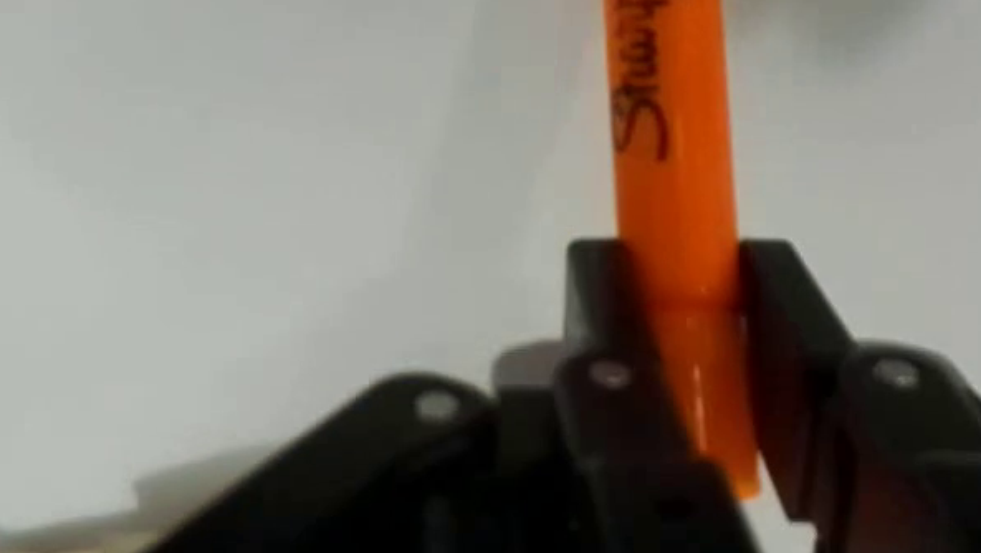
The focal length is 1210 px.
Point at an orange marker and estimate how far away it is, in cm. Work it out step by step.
Pixel: (664, 4)
Edge pixels: (610, 124), (729, 114)
Size in pixels = sqrt((729 - 610)^2 + (124 - 114)^2) = 119 px
True size: about 1.6 cm
Depth = focal length * true size / size in pixels = 1210 * 1.6 / 119 = 16.3 cm
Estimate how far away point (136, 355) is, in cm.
22.4
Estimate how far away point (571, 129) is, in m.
0.212
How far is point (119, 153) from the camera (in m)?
0.217
